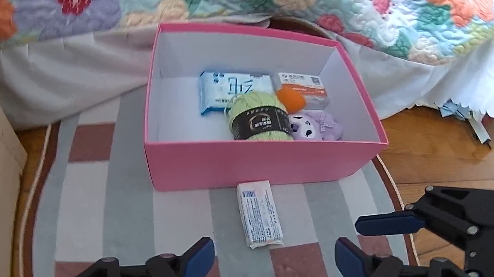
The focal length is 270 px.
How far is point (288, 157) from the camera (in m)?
0.297
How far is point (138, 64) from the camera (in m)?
0.353
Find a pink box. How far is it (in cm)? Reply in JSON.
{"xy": [192, 151], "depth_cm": 24.8}
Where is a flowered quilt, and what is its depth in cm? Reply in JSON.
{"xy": [426, 10], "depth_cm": 32.8}
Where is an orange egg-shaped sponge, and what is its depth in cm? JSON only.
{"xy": [294, 101], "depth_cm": 38.1}
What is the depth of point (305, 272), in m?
0.316
